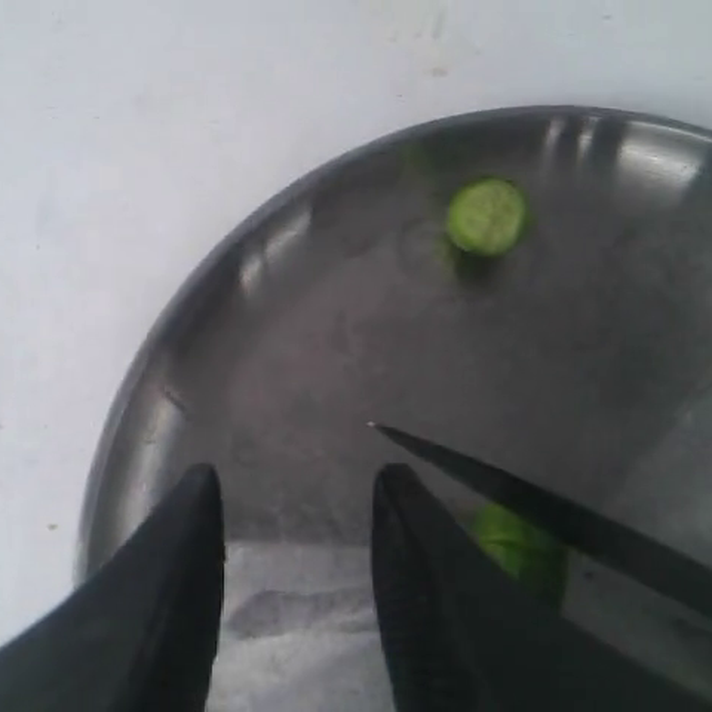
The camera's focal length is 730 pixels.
From the wrist cam's point of view, where is the vegetable at pixel (485, 226) relative to the gripper's aim, horizontally and vertically (mm)? Right: 55mm, up: 25mm.
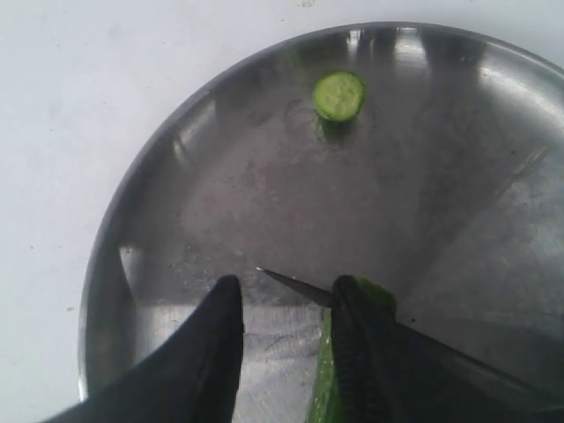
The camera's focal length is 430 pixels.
From the wrist cam's point of view, where is the freshly cut slice at pixel (339, 92) relative to the gripper's aim, horizontally and vertically (mm)? Right: 25mm, up: 46mm.
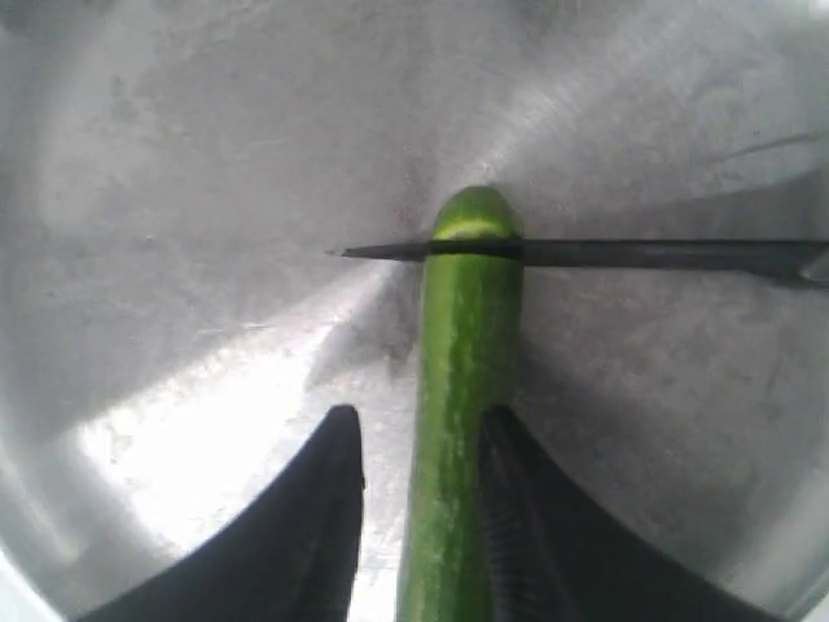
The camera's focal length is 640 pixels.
From the wrist cam's point of view, where is the vegetable at pixel (470, 298) relative to the gripper's aim, horizontally and vertically (mm)? Right: 11mm, up: 20mm.
